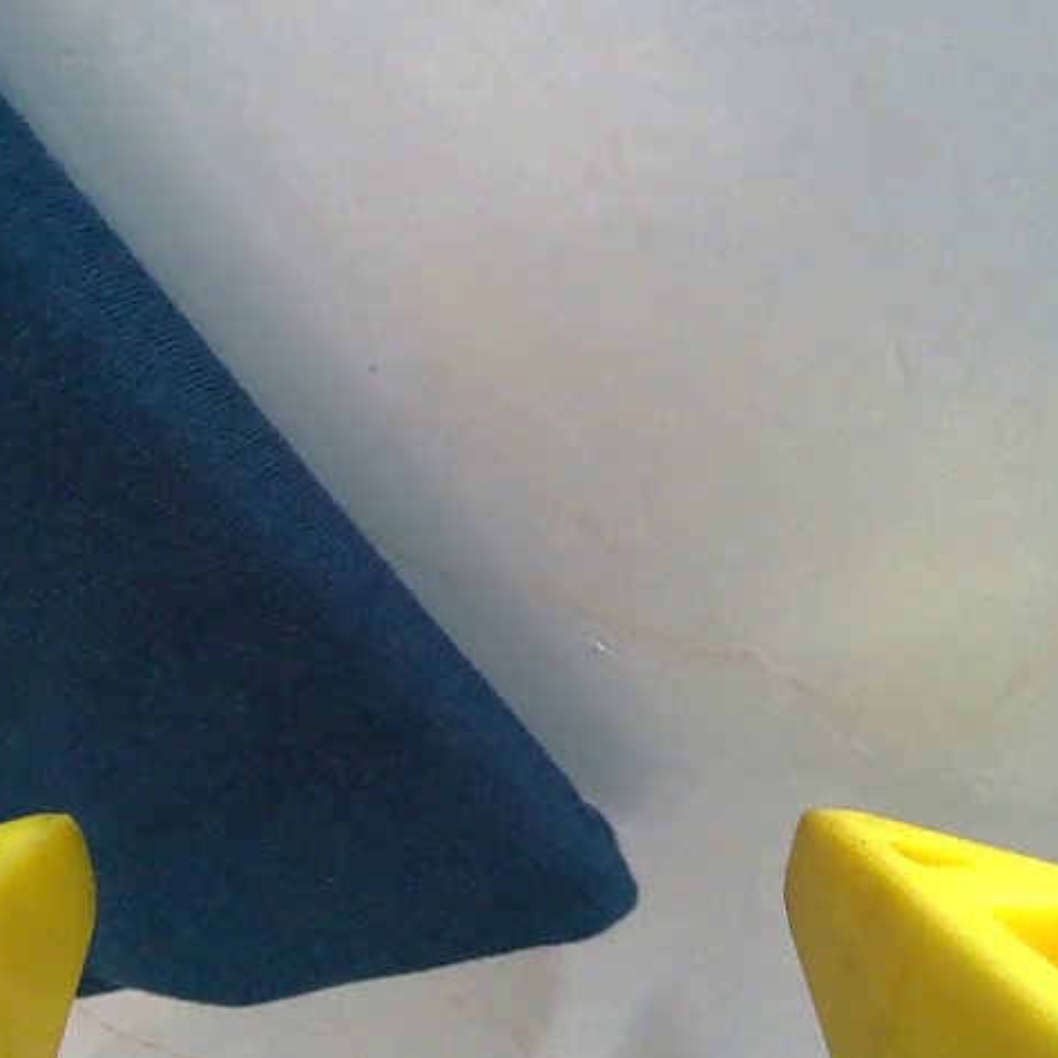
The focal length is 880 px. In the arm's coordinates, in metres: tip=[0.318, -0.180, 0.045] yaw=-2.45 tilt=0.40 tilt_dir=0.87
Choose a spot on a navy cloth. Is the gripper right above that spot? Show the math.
Navy cloth: at (27, 570)
Going straight down, the gripper lands at: (484, 767)
Offset right in the picture ≈ -0.061 m
Offset up in the picture ≈ 0.018 m
Picture right, in the arm's axes = (cos(yaw), sin(yaw)) = (cos(-2.45), sin(-2.45)) = (-0.770, -0.638)
Picture up, in the arm's axes = (-sin(yaw), cos(yaw)) = (0.638, -0.770)
Move = offset right * picture right + offset up * picture up = -0.061 * (-0.770, -0.638) + 0.018 * (0.638, -0.770) = (0.058, 0.025) m
Goal = tip + move = (0.318, -0.180) + (0.058, 0.025) = (0.376, -0.155) m
Distance to move = sqrt(0.058^2 + 0.025^2) = 0.063 m
Lined up (within 0.02 m)? 0.063 >= 0.02, so no
